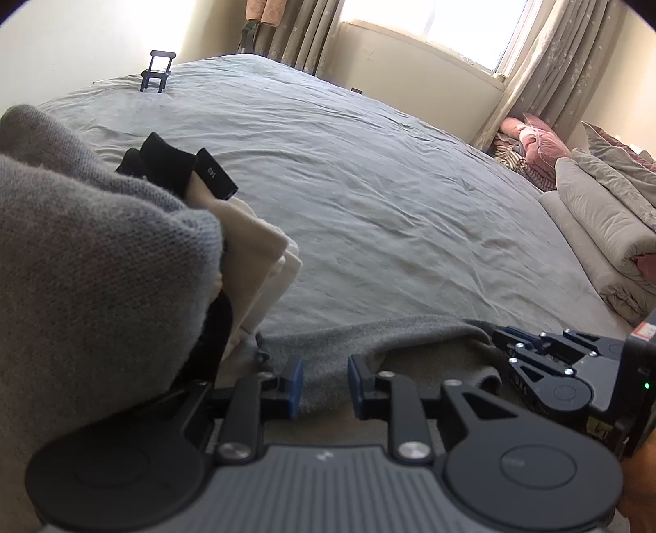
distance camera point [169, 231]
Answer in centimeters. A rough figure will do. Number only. 6
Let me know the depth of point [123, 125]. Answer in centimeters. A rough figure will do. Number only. 38
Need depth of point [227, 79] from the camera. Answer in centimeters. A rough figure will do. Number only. 76
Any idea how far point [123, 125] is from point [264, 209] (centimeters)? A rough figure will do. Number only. 34
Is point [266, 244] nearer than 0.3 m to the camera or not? yes
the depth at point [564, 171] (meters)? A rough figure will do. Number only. 0.82
